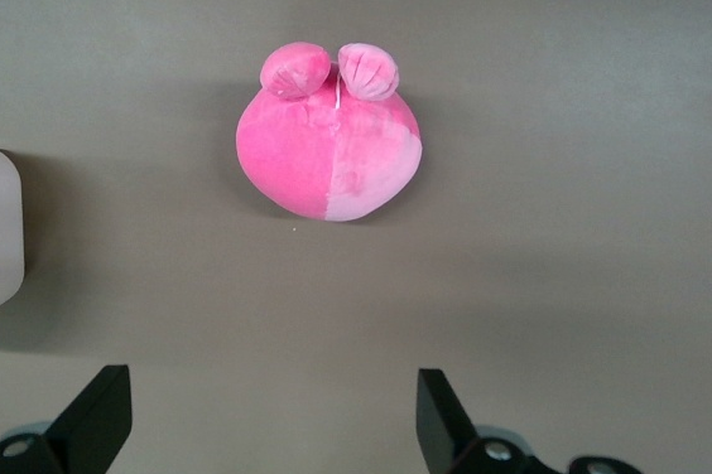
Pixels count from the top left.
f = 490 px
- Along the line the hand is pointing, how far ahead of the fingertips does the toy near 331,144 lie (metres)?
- 0.282 metres
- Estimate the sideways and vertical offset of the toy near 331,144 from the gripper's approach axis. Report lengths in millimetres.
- 31 millimetres to the right, 80 millimetres up
